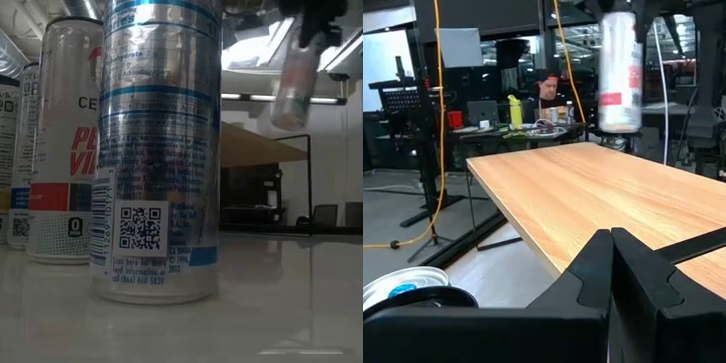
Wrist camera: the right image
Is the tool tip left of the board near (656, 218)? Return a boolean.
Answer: true
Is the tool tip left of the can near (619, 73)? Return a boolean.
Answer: true
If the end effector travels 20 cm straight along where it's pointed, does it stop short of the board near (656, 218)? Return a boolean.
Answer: false
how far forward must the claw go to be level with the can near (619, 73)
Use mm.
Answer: 356 mm
